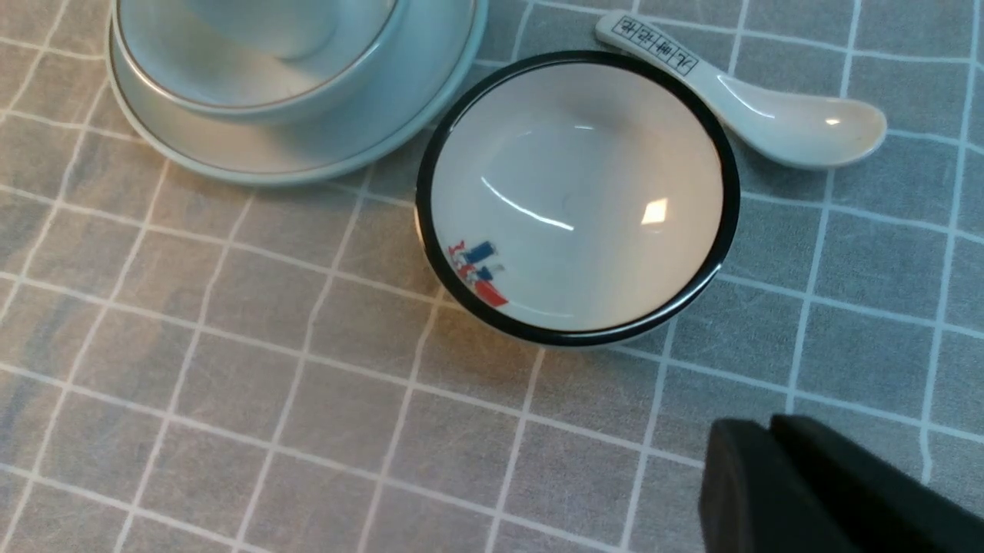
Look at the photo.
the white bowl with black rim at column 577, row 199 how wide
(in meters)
The physical width of the white bowl with black rim at column 577, row 199 comes out to 0.11 metres.

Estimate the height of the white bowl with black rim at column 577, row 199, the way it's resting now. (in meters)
In this pose, the height of the white bowl with black rim at column 577, row 199 is 0.05 metres.

